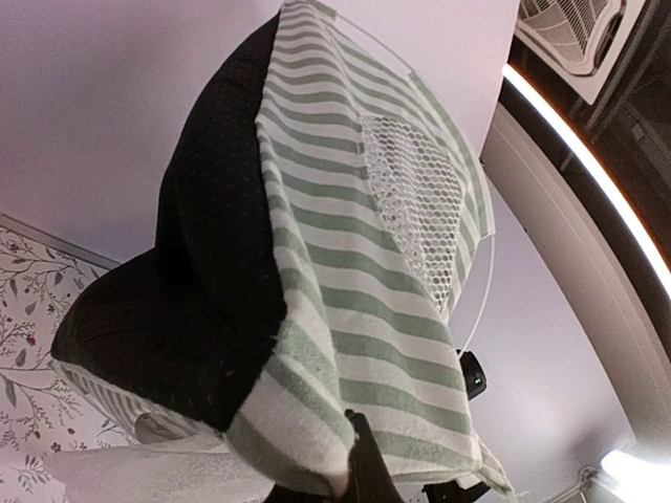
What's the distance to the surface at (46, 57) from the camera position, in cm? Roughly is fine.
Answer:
27 cm
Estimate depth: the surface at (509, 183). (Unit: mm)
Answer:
2745 mm
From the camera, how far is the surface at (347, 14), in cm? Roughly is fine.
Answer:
43 cm
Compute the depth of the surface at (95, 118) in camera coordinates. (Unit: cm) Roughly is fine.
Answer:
38 cm
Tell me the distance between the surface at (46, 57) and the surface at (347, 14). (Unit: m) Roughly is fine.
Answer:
0.40 m
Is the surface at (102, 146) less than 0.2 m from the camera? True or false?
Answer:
False
